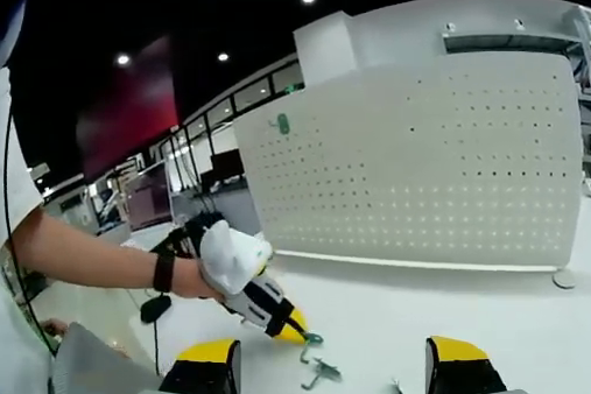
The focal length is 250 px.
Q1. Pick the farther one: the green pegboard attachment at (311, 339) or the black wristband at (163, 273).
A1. the green pegboard attachment

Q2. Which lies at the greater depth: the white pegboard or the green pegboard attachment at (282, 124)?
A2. the green pegboard attachment

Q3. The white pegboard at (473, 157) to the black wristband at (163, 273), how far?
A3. 47.3 cm

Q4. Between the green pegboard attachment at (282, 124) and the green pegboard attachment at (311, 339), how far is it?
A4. 41.5 cm

